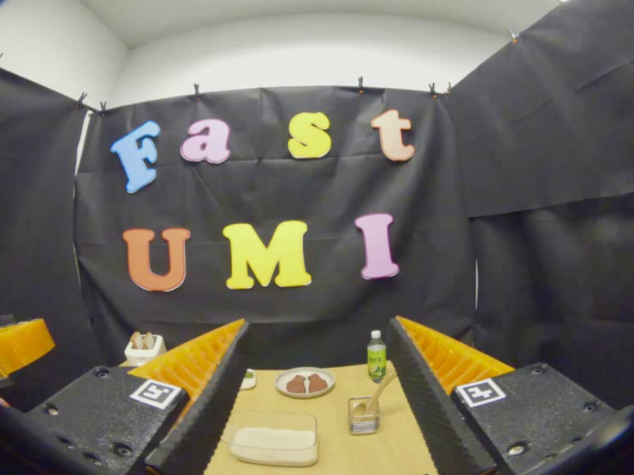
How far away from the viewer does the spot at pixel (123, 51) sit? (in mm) 1356
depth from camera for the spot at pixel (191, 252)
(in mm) 1113
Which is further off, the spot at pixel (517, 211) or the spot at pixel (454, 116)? spot at pixel (454, 116)
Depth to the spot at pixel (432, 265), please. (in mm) 1178
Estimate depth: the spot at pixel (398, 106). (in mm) 1281
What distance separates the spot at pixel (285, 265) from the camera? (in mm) 1169
